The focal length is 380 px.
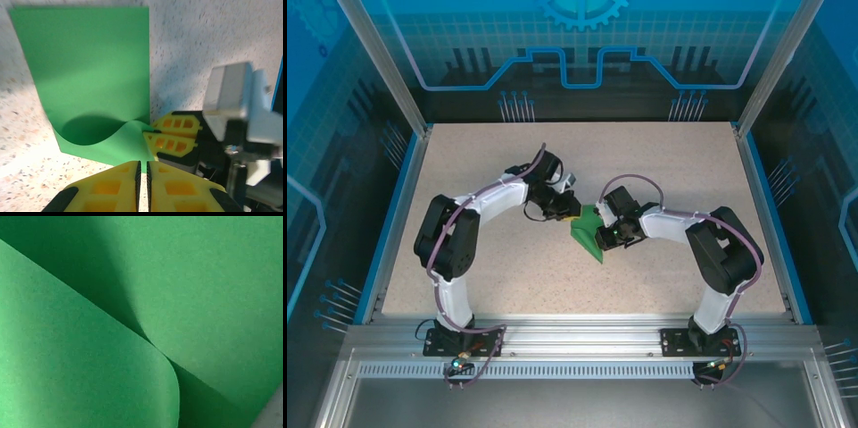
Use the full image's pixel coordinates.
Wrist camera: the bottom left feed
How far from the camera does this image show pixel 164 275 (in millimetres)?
88

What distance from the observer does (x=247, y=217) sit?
0.080 metres

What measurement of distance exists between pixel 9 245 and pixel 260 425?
0.074 m

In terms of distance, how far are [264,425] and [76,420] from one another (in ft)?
0.151

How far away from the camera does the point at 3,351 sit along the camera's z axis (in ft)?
0.330

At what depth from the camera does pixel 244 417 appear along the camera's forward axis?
84 mm

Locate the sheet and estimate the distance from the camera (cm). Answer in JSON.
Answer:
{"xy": [245, 217], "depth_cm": 8.0}

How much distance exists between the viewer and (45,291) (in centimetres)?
9.7

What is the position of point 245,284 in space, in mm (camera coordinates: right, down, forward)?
(22, -8, 81)

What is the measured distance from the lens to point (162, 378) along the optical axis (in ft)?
0.297

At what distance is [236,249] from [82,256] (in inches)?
1.48

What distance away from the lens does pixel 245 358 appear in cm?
8.3

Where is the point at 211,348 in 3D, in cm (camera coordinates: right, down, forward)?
(1.6, 0.6, 8.5)

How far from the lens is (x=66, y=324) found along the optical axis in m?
0.096

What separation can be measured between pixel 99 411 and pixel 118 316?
0.024m

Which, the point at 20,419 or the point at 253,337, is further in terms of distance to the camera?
the point at 20,419
